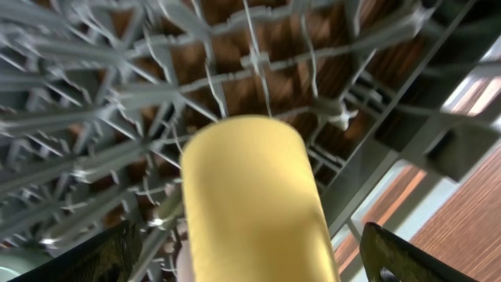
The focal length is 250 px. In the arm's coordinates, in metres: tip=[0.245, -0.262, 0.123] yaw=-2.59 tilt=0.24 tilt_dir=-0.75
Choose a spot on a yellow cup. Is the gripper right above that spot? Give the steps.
Yellow cup: pixel (250, 188)
Going straight down, the gripper lands at: (248, 230)
Gap right in the picture ~ 0.000 m
Gap up in the picture ~ 0.013 m
Picture right, in the arm's axes = (cos(yaw), sin(yaw)) = (cos(-2.59), sin(-2.59)) = (-0.852, -0.524)
Picture up, in the arm's axes = (-sin(yaw), cos(yaw)) = (0.524, -0.852)
Move = gap right * picture right + gap up * picture up = 0.000 * (-0.852, -0.524) + 0.013 * (0.524, -0.852) = (0.007, -0.011) m
Target = tip + move = (0.245, -0.262) + (0.007, -0.011) = (0.252, -0.273) m
Distance to move = sqrt(0.007**2 + (-0.011)**2) = 0.013 m
Lined up (within 0.02 m)? 0.013 < 0.02, so yes
